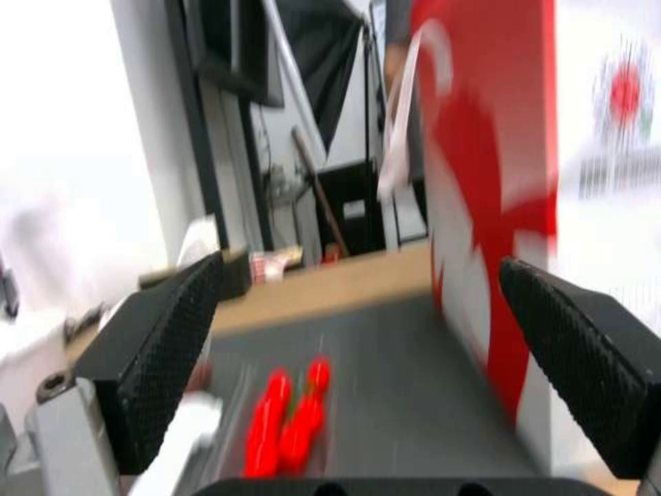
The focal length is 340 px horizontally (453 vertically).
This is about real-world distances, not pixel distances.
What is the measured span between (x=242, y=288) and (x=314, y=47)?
846 mm

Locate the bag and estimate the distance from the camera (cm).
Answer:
(496, 207), 26.8 cm

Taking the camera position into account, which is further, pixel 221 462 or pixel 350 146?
pixel 350 146

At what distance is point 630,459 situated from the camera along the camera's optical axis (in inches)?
2.80

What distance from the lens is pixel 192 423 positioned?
349 millimetres

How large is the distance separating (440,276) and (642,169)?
244 millimetres

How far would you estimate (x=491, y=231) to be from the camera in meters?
0.282

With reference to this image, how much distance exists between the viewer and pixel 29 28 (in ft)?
2.497

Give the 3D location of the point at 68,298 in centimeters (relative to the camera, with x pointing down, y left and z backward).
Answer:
(10.6, 71.3, -89.8)

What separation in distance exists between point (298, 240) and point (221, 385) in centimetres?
144.8

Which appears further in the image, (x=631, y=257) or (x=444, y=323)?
(x=444, y=323)

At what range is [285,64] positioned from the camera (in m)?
1.236

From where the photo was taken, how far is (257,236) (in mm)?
1386

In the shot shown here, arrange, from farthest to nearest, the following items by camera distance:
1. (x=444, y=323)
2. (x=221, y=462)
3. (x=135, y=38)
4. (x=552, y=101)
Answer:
(x=135, y=38) > (x=444, y=323) > (x=221, y=462) > (x=552, y=101)

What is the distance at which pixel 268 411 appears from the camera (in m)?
0.331

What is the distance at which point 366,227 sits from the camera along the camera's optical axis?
2699mm

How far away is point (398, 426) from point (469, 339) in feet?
0.374

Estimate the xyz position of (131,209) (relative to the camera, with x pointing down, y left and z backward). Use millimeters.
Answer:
(-71, 501, -832)
